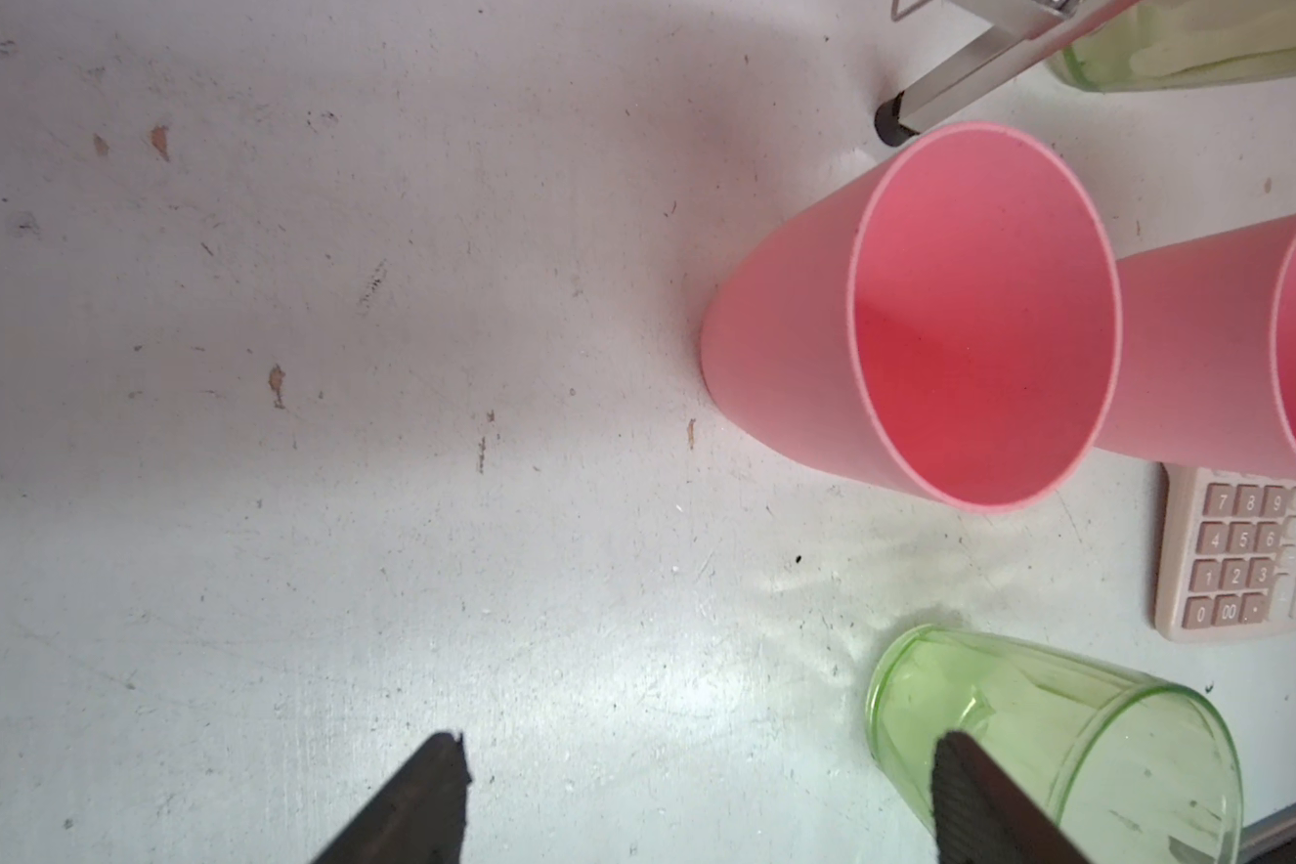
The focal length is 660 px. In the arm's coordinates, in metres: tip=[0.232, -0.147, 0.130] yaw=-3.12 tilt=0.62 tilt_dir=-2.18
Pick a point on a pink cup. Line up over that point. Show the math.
Pink cup: at (1270, 341)
Going straight down, the gripper lands at: (537, 586)
Error right in the image ≈ 0.182 m
Error up in the image ≈ 0.069 m
Image right, in the arm's axes = (cos(yaw), sin(yaw)) = (cos(-3.12), sin(-3.12)) = (-1.000, -0.022)
Image up, in the arm's axes = (-sin(yaw), cos(yaw)) = (0.022, -1.000)
Move = error right · image right + error up · image up = 0.182 · (-1.000, -0.022) + 0.069 · (0.022, -1.000) = (-0.180, -0.073) m
New position = tip + move = (0.232, -0.147) + (-0.180, -0.073) = (0.052, -0.220) m
Length of the move = √((-0.180)² + (-0.073)²) = 0.194 m
Lined up already (within 0.02 m)? 0.194 ≥ 0.02, so no
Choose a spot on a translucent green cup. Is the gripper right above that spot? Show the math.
Translucent green cup: at (1087, 715)
Going straight down, the gripper lands at: (537, 586)
Error right in the image ≈ 0.133 m
Error up in the image ≈ -0.027 m
Image right, in the arm's axes = (cos(yaw), sin(yaw)) = (cos(-3.12), sin(-3.12)) = (-1.000, -0.022)
Image up, in the arm's axes = (-sin(yaw), cos(yaw)) = (0.022, -1.000)
Move = error right · image right + error up · image up = 0.133 · (-1.000, -0.022) + (-0.027) · (0.022, -1.000) = (-0.134, 0.024) m
New position = tip + move = (0.232, -0.147) + (-0.134, 0.024) = (0.098, -0.123) m
Length of the move = √((-0.134)² + 0.024²) = 0.136 m
Lined up (within 0.02 m)? 0.136 ≥ 0.02, so no
